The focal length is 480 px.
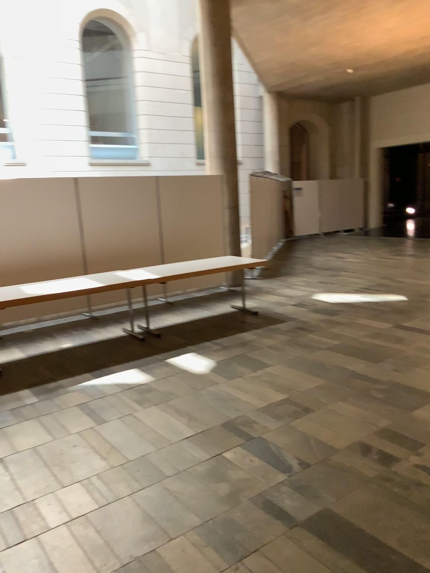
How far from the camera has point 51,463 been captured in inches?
116

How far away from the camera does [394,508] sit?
2.35 metres

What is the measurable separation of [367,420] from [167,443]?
53.1 inches

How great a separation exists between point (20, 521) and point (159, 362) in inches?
92.7

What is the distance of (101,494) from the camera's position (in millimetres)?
2592

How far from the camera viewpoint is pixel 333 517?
2303mm

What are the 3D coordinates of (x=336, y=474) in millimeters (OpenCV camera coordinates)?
(677, 1079, 2643)

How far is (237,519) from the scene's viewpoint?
2.33 m

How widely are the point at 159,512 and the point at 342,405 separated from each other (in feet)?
5.37

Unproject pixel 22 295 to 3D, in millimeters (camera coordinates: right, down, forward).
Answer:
(-1865, 149, 4633)

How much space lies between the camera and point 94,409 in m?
3.67

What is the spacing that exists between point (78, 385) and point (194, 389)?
3.50 feet

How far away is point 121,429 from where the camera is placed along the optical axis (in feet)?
10.9

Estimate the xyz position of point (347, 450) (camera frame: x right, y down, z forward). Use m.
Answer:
(0.80, 1.03, 2.88)

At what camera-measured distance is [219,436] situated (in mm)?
3146

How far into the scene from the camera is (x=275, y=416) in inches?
133
